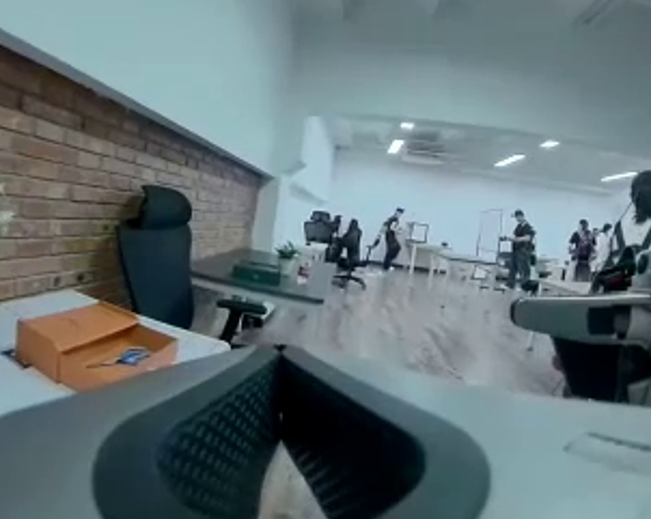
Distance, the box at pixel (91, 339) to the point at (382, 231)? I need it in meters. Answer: About 5.71 m
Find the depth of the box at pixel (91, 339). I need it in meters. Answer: About 0.56 m
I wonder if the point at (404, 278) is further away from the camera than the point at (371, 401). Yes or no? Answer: Yes
